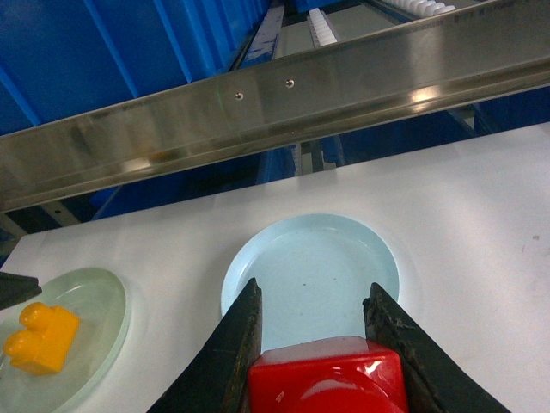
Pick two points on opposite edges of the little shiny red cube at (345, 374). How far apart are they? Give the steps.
Real size ≈ 3.2 cm
Opposite edges: (248, 374), (402, 374)
Size in the image = 402 − 248 = 154 px
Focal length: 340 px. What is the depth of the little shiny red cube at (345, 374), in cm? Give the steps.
Depth = focal length × real size / size in the image = 340 × 3.2 / 154 = 7.1 cm
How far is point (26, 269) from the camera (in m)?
0.529
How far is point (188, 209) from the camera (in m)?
0.524
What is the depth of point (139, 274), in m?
0.453
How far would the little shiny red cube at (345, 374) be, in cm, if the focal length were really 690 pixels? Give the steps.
Depth = focal length × real size / size in the image = 690 × 3.2 / 154 = 14.3 cm
